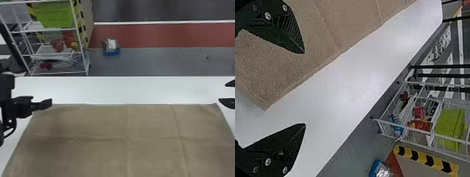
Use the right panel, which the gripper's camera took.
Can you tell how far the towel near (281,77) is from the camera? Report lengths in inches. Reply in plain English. Looking through the camera, the towel near (281,77) is about 11.0 in away.
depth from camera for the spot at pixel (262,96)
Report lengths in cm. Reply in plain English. The distance between the lens and the spot at pixel (262,96) is 26.1 cm.
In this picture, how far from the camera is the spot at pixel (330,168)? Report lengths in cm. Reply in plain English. From where the picture was taken, the spot at pixel (330,168) is about 145.1 cm away.
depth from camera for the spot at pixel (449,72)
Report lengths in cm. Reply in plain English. In this image, the depth of the spot at pixel (449,72) is roughly 406.9 cm.
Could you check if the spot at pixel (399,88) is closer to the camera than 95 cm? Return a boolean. False
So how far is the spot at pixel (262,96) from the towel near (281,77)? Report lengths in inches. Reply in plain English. Straight-line distance, the spot at pixel (262,96) to the towel near (281,77): 1.6 in.
